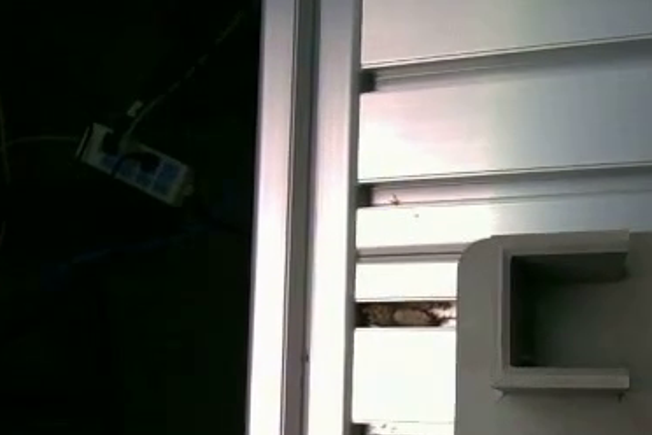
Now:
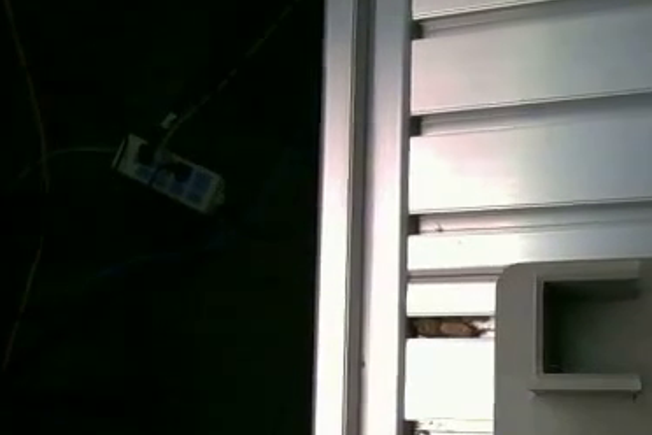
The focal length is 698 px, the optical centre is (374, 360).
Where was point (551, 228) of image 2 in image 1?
[522, 199]
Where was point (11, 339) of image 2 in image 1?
out of view
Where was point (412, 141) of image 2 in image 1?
[363, 98]
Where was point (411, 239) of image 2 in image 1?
[360, 212]
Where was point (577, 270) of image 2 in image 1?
[552, 244]
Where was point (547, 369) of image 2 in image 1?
[516, 362]
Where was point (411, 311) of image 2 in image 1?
[360, 296]
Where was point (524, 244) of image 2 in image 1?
[491, 217]
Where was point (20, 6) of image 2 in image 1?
out of view
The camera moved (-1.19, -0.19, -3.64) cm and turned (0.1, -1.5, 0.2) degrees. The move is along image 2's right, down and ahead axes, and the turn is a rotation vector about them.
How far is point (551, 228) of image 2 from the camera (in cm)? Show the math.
Same point in image 1: (522, 199)
Lens distortion: small
Corrected for the turn = (522, 199) rotated by (-0.1, 1.5, -0.2) degrees = (541, 199)
Parallax in y = 199 − 228 = -29 px
Pixels from centre = 199 − 360 = -161 px
Depth = (focal length × move down − pixels from centre × move ahead) ÷ parallax = (698 × (-0.19) − (-161) × (-3.64)) ÷ (-29) = (-132.62 − 586.04) ÷ (-29) = -718.66 ÷ (-29) = 24.8 cm
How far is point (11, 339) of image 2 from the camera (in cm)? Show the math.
Same point in image 1: out of view, so can't triangulate
Depth by eye ≈ 126.1 cm
